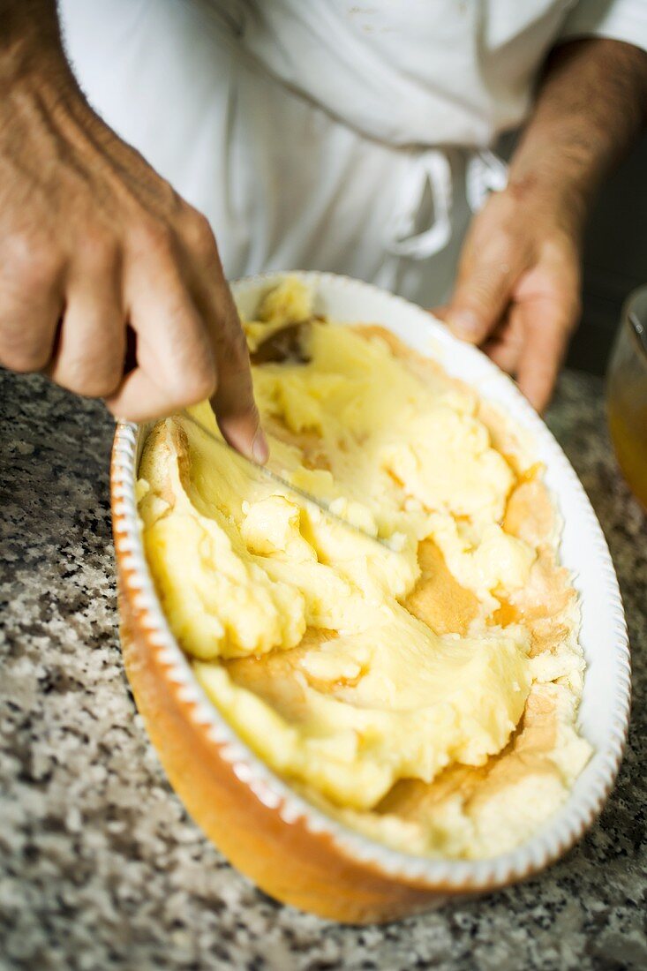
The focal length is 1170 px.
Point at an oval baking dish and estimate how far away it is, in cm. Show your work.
Location: (252, 787)
Opposite edges: (305, 909), (446, 331)
Size in pixels = √((446 - 305)² + (909 - 331)²) = 595 px
Actual size ≈ 24.4 cm
Distance from the camera = focal length × actual size / size in pixels = 1170 × 24.4 / 595 = 48.0 cm
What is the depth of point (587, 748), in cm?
52.7
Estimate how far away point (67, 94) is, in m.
0.501
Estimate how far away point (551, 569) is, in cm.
64.6
